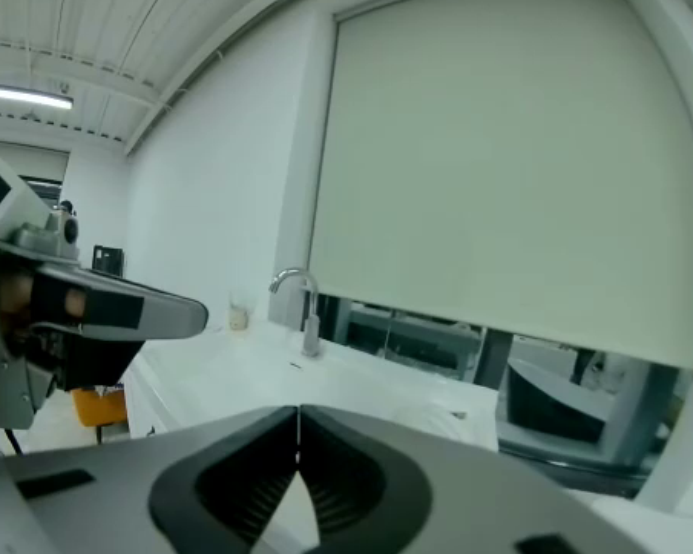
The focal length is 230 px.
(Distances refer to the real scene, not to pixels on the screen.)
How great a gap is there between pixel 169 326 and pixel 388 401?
483 millimetres

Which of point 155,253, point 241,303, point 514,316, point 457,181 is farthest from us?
point 155,253

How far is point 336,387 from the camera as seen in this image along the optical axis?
0.518m

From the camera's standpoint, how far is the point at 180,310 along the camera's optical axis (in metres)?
0.114

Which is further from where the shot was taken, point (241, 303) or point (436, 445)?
point (241, 303)

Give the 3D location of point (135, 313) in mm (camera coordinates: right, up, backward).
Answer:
(-110, -18, -90)

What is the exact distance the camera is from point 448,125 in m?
0.687

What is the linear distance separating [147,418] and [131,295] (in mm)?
613

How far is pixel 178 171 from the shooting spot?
1275mm

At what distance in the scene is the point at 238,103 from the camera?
97.8 centimetres

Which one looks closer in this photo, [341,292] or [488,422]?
[488,422]

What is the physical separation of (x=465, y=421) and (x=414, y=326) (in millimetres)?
843

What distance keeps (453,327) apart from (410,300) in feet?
1.981

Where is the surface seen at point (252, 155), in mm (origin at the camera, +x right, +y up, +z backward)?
(-393, 537, -891)

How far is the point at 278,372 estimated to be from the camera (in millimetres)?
555

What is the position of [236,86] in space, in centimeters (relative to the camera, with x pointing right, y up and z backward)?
(-56.8, 109.0, -100.7)

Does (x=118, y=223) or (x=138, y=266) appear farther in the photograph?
(x=118, y=223)

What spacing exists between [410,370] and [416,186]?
1.858 ft

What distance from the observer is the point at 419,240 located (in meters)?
0.738

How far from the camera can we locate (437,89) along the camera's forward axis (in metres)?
0.697

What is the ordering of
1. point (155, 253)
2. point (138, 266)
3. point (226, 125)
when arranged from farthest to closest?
point (138, 266), point (155, 253), point (226, 125)

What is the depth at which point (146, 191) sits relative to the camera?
1.647 meters

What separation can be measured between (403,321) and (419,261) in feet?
2.017
